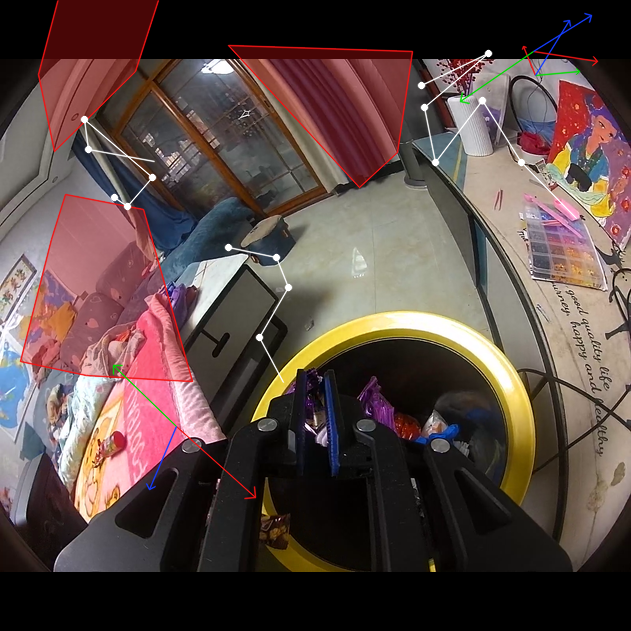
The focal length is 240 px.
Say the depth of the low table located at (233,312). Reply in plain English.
It's about 878 millimetres away.

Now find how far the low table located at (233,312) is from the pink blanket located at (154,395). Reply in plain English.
About 584 millimetres apart.

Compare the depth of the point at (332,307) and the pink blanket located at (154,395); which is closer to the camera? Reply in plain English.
That's the pink blanket located at (154,395).

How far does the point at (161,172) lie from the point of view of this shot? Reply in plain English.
1997 millimetres from the camera.

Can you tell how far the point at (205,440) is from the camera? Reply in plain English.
Roughly 201 millimetres from the viewpoint.

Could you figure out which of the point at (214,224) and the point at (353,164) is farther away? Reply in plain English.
The point at (214,224) is further away.

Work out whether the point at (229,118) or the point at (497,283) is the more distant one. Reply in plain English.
My answer is the point at (229,118).

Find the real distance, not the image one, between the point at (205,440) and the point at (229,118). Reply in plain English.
Roughly 2491 millimetres.

